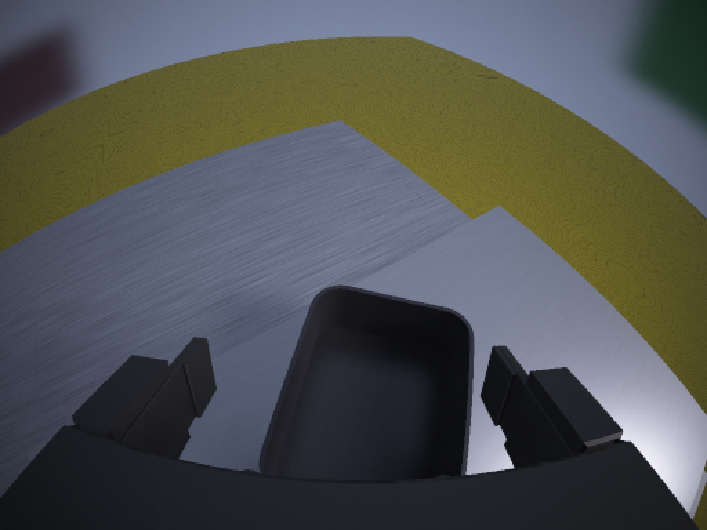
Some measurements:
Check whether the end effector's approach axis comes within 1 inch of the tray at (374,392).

No.

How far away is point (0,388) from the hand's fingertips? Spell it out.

Eleven inches.

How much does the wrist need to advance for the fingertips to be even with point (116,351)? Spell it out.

Three inches.

